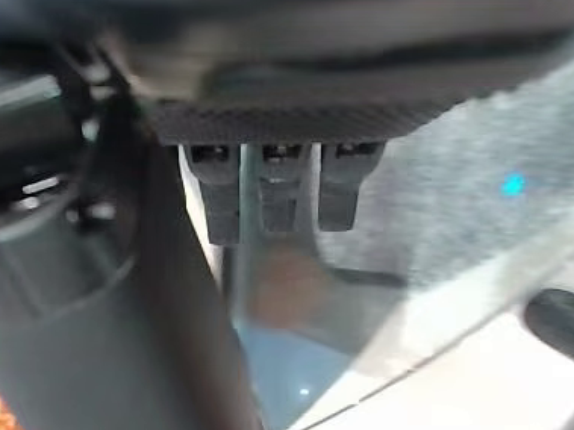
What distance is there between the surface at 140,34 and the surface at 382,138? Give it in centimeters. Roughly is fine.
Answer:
Straight line: 5 centimeters.
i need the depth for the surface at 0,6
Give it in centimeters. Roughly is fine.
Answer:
Somewhere near 4 centimeters.
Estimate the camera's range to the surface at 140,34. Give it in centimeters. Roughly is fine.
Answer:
It's roughly 5 centimeters from the lens.
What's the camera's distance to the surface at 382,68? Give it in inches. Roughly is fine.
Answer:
2 inches, roughly.
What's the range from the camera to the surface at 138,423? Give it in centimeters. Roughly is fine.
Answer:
Looks like 6 centimeters.
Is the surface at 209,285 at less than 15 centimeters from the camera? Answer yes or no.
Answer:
Yes
